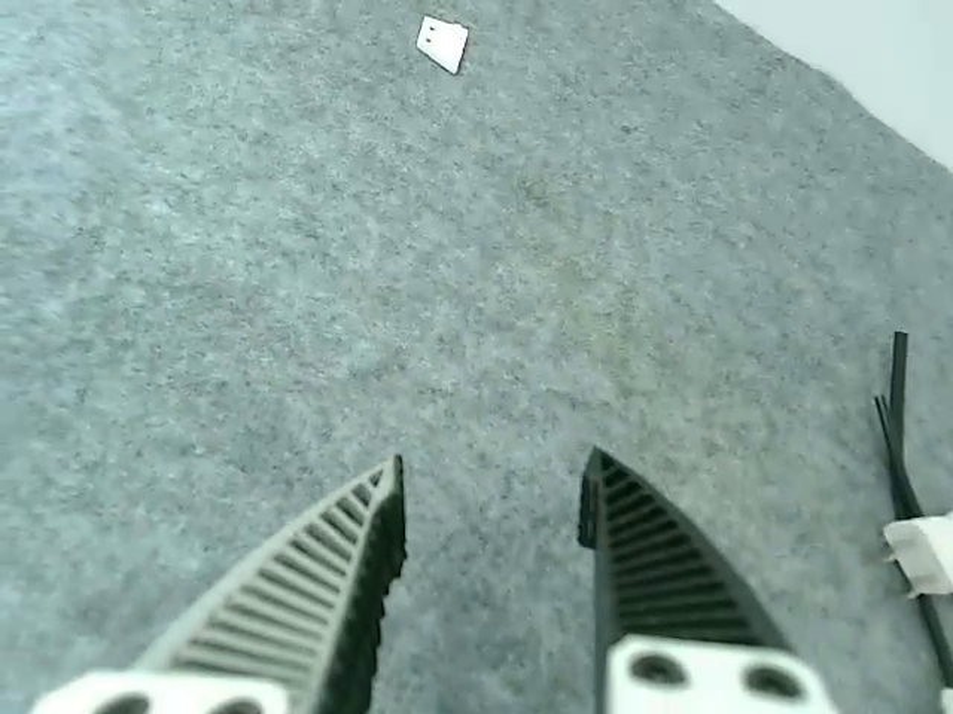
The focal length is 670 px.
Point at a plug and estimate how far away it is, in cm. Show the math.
Position in the image: (923, 552)
Endpoints: (917, 518), (921, 594)
Size in pixels = sqrt((921 - 917)**2 + (594 - 518)**2) = 76 px
Physical size ~ 2.5 cm
Distance from the camera = focal length * physical size / size in pixels = 670 * 2.5 / 76 = 22.0 cm
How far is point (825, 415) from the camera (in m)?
0.254
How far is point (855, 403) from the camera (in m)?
0.261
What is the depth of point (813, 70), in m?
0.353
